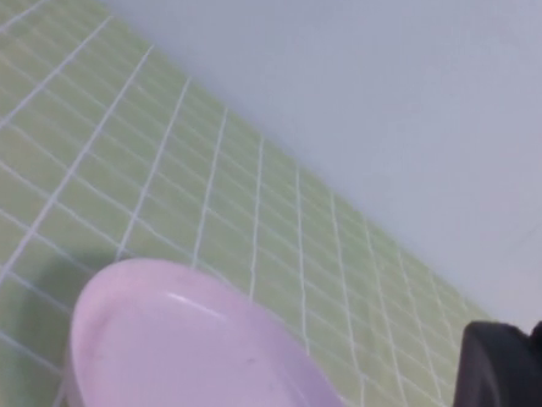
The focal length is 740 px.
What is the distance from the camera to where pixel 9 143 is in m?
0.417

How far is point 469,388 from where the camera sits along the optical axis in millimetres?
104

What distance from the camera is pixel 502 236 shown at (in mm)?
767

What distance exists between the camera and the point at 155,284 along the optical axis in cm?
39.5

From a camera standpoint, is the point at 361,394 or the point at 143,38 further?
the point at 143,38

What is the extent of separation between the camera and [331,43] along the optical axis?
2.277ft

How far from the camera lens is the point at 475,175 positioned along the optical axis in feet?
2.426

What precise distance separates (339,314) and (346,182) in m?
0.230

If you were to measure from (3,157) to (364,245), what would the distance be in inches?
15.21

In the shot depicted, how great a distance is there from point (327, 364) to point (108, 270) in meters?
0.184

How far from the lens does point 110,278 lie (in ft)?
1.194

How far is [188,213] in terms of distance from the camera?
0.504 m

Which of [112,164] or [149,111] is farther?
[149,111]

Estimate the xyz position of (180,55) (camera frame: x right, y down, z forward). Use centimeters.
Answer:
(-8.7, -14.1, 71.0)

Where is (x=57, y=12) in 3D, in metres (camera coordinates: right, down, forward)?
(-0.174, -0.156, 0.607)

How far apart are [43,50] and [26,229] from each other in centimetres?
21.1

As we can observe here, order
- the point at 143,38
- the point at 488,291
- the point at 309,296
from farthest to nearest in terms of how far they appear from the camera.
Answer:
the point at 488,291
the point at 143,38
the point at 309,296

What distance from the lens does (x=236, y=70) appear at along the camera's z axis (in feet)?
2.338

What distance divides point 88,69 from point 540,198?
45.2cm

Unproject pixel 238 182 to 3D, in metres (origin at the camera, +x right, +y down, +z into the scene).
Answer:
(-0.026, -0.017, 0.605)

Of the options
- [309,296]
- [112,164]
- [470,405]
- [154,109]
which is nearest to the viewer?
[470,405]

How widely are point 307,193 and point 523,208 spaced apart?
22.2 centimetres
